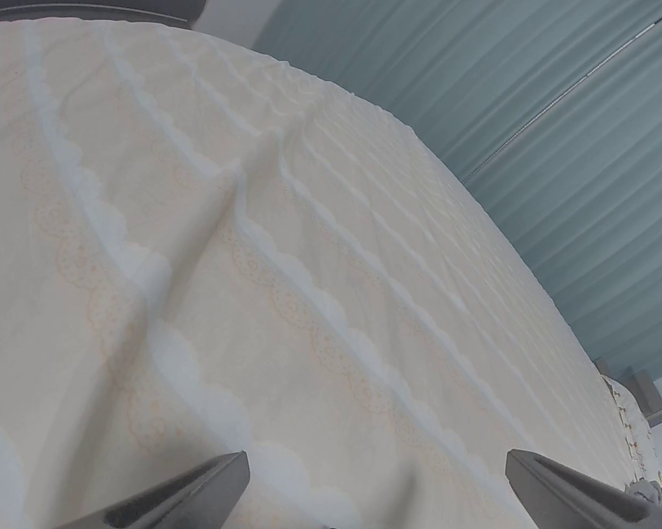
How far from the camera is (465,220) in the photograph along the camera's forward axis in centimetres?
56.8

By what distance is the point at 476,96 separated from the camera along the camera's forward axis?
1.20 meters

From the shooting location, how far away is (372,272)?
20.6 centimetres

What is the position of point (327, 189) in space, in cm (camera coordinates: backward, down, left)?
(-25.0, -6.6, 0.4)

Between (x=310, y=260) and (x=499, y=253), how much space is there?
2.079ft

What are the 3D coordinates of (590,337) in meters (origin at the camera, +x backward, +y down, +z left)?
(-1.164, 0.357, -1.488)

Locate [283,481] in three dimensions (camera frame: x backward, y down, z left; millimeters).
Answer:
(-83, 77, 20)

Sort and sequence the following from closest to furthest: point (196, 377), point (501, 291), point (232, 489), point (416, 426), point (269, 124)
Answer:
point (232, 489) → point (196, 377) → point (416, 426) → point (269, 124) → point (501, 291)

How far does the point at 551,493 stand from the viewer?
0.04 meters

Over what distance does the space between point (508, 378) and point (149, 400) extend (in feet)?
0.98

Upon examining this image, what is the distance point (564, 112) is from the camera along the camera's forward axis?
39.59 inches

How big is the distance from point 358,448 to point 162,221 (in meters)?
0.14

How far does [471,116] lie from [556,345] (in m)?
1.20

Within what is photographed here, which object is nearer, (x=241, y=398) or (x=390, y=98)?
(x=241, y=398)

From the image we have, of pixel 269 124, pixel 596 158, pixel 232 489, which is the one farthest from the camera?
pixel 596 158

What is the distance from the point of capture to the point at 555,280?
120.8 centimetres

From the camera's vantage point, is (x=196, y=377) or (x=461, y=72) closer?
(x=196, y=377)

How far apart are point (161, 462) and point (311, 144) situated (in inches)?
11.85

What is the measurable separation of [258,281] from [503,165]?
147.9cm

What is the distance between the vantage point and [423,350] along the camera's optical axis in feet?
0.59

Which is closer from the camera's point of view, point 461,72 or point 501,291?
point 501,291

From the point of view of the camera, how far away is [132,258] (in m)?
0.11

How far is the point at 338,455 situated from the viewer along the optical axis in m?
0.10
